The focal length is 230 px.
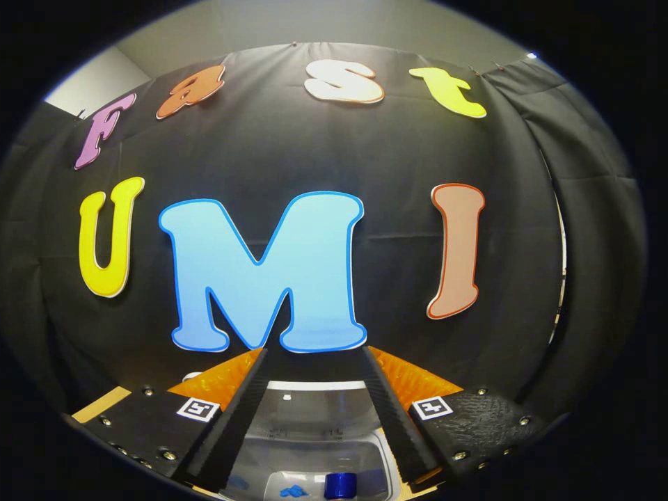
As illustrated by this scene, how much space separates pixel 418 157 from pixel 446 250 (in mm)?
212

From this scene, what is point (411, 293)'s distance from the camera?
37.8 cm

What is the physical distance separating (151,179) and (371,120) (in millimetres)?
473

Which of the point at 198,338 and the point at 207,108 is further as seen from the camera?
the point at 207,108

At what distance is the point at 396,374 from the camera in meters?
0.104

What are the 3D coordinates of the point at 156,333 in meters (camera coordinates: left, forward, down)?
(0.351, 0.305, 0.188)

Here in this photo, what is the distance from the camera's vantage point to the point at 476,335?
41.4 centimetres

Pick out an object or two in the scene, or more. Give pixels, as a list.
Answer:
- bin (312, 445)
- blue can (341, 484)

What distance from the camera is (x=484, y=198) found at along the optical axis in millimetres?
400

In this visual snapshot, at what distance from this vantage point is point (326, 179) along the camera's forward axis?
35.7cm

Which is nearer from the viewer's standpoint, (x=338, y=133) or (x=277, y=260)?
(x=277, y=260)

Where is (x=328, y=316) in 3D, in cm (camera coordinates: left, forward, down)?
(0.7, 34.3, 12.1)

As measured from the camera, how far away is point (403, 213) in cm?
37.1

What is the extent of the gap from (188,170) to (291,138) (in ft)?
0.678

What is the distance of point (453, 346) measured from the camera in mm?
405

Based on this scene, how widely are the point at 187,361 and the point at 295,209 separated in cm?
39.5

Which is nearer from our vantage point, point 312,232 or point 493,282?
point 312,232

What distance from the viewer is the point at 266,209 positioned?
0.341 meters
